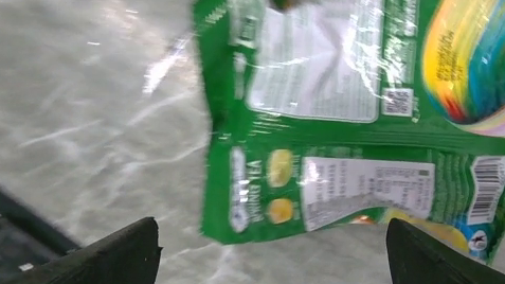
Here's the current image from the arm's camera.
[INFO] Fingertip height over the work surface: 8 cm.
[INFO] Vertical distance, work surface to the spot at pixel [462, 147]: 3 cm.
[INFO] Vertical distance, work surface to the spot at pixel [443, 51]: 3 cm.
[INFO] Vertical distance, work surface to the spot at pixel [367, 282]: 0 cm.
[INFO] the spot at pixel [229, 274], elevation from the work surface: 0 cm.
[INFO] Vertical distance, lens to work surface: 21 cm.
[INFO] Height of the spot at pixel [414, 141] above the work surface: 3 cm.
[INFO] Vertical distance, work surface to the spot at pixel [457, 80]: 3 cm.
